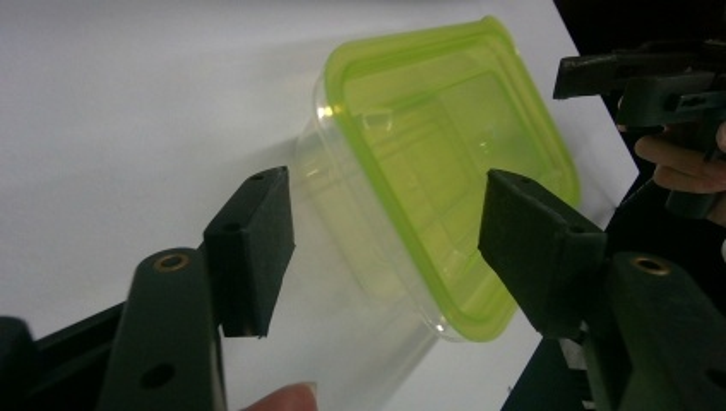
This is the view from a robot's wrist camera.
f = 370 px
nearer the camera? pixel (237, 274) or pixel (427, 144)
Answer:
pixel (237, 274)
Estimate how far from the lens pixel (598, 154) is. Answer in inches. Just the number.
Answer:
15.8
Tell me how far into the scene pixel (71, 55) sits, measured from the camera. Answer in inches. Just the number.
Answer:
4.6
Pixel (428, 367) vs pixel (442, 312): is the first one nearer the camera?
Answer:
no
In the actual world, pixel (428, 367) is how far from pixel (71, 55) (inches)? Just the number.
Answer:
7.1
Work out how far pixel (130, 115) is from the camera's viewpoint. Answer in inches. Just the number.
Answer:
4.8
